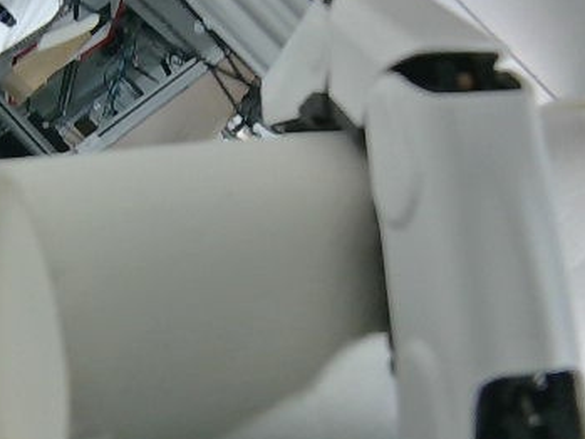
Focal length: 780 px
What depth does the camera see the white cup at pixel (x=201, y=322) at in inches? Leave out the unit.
3.9

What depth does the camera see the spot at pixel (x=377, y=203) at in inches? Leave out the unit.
4.0

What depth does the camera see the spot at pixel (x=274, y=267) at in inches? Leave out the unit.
4.1

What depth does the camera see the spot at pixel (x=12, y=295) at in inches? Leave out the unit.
4.2

